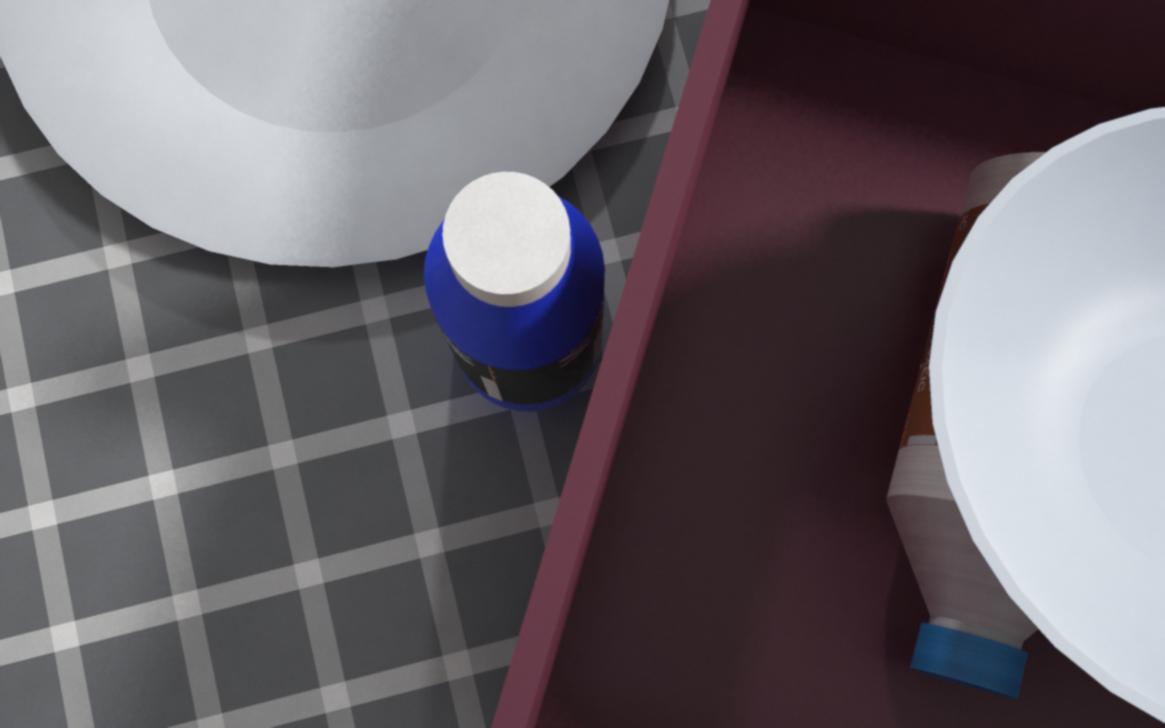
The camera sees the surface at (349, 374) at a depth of 447 millimetres.
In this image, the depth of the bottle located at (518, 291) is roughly 325 millimetres.
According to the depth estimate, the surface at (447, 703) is 427 millimetres from the camera.
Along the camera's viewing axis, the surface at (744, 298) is 448 millimetres out.
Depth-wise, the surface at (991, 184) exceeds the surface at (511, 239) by 77 millimetres.
